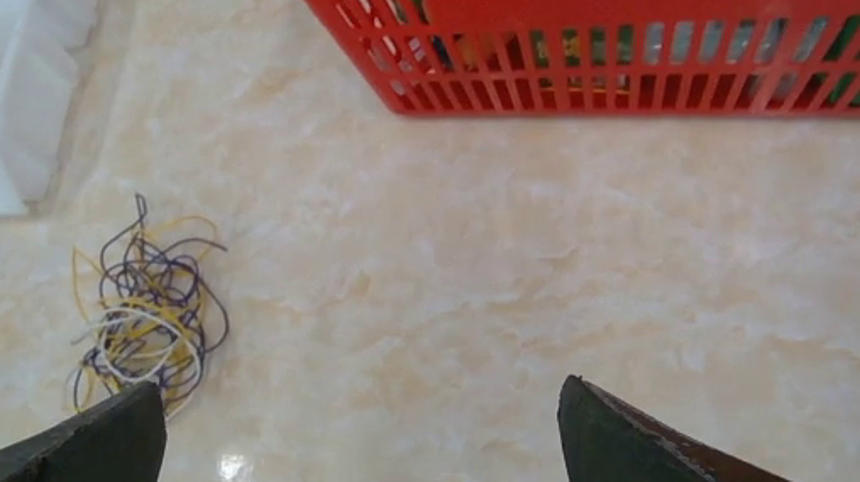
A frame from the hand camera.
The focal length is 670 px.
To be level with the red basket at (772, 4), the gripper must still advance 240 mm.
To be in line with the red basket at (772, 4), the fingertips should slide 198 mm right.
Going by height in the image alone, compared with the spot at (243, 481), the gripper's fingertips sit higher.
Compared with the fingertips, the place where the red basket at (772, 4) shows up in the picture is higher.
